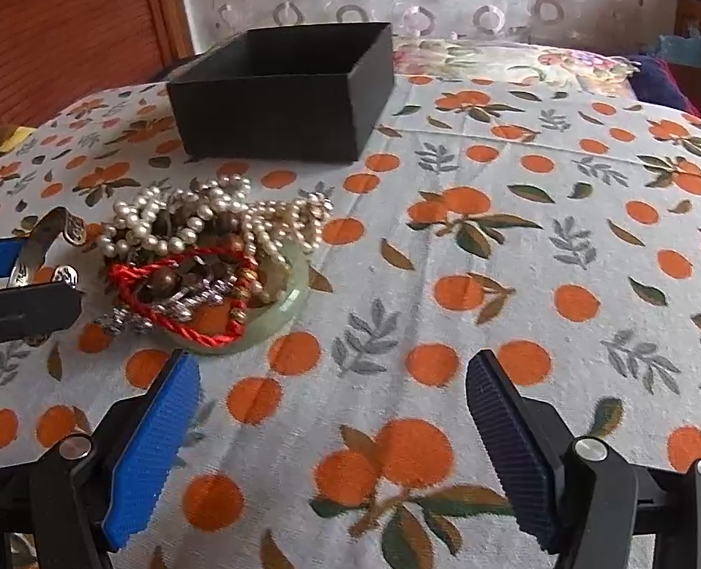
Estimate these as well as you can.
For this image, determine the depth of point (x=189, y=23). 2.059 m.
From the camera's point of view, which is nearer: point (x=281, y=450) or point (x=159, y=471)? Point (x=159, y=471).
Is point (x=465, y=151) less than 0.5 m away from where the picture was taken? Answer yes or no. Yes.
Depth estimate for point (x=699, y=268), please. 0.178 m.
Point (x=18, y=113) — depth? 0.766 m.
